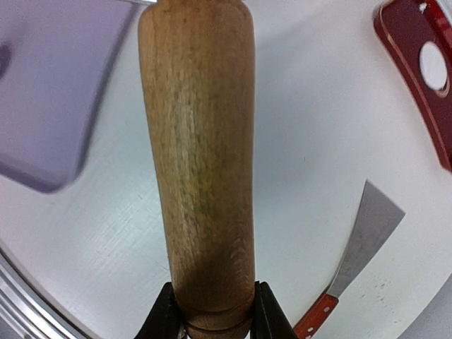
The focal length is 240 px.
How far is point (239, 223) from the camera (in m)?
0.07
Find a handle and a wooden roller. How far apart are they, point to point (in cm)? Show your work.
Handle: at (306, 328), depth ~ 21.9 cm
Wooden roller: at (196, 42), depth ~ 5.1 cm
Difference across the image ~ 22.7 cm
Depth difference = 21.9 - 5.1 = 16.8 cm
Straight-line distance = sqrt(difference across the image**2 + depth difference**2) = sqrt(22.7**2 + 16.8**2) = 28.2 cm
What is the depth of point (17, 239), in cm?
19.4
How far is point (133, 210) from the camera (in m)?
0.20
